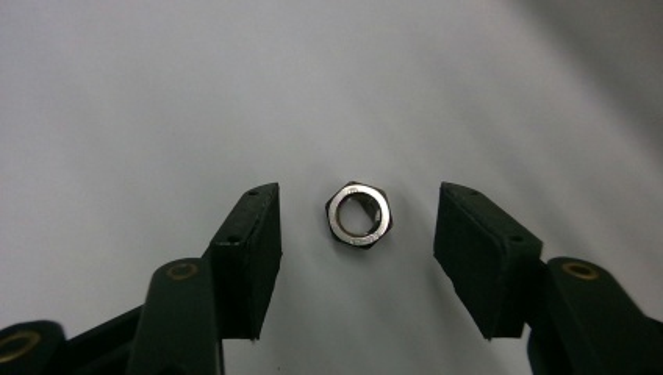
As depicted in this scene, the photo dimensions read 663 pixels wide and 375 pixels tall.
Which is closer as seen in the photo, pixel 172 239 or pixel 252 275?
pixel 252 275

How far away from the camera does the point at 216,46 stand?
138 millimetres

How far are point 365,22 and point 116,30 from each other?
104 millimetres

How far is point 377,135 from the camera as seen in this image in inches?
5.08

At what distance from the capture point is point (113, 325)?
6.1 centimetres

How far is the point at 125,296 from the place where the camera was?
0.403 ft

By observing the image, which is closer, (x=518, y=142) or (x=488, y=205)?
(x=488, y=205)

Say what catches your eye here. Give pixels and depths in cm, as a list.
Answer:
- small steel hex nut (358, 214): 12.4 cm

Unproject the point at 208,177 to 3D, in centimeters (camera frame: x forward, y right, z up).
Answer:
(12.9, -4.6, 0.4)

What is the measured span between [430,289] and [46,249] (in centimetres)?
14.3

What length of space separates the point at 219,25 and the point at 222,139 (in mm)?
49

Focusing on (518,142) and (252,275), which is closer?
(252,275)

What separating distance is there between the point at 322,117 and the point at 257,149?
0.092 ft

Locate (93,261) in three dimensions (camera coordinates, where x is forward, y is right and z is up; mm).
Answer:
(125, -88, -28)

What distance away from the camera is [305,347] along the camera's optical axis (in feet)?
0.39

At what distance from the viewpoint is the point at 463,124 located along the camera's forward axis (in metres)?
0.13

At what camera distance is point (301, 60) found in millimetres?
136

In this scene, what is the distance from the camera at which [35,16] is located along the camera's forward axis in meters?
0.14
